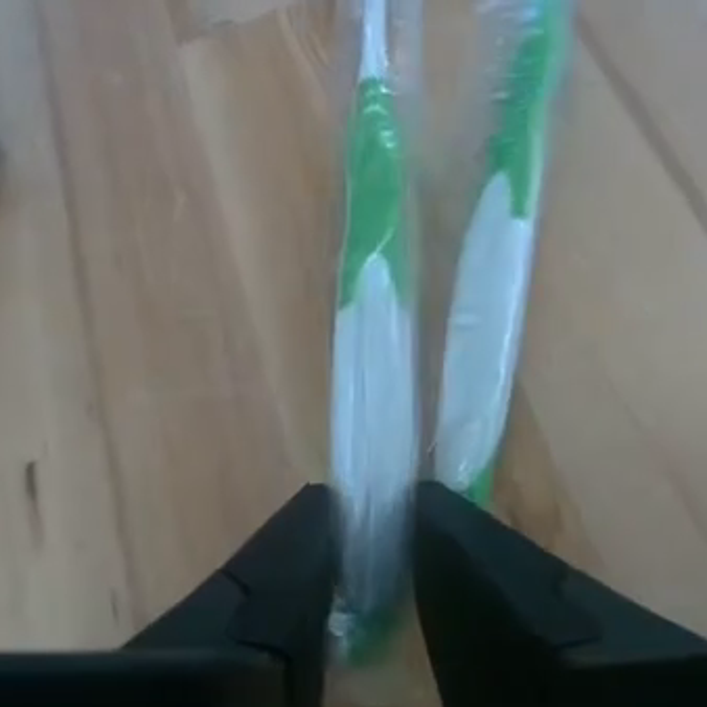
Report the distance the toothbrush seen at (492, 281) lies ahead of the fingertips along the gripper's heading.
24 millimetres.

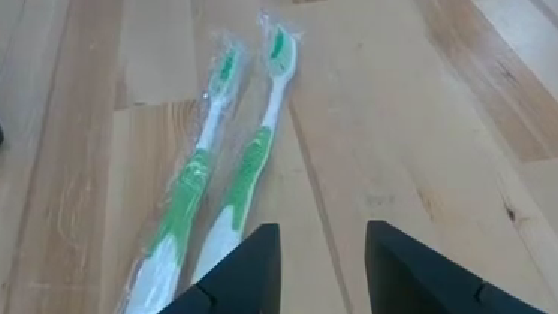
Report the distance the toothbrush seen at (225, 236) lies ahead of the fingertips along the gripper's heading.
63 millimetres.

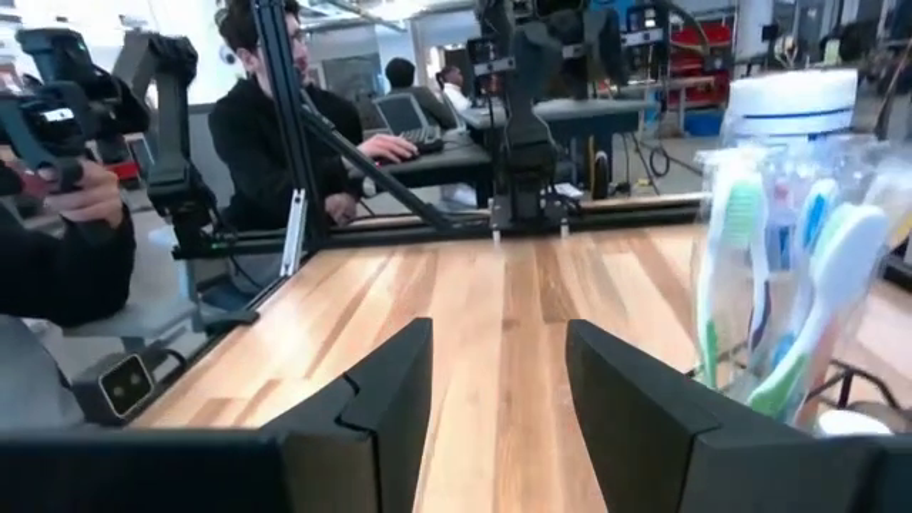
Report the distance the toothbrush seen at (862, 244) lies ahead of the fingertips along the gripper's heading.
59 millimetres.

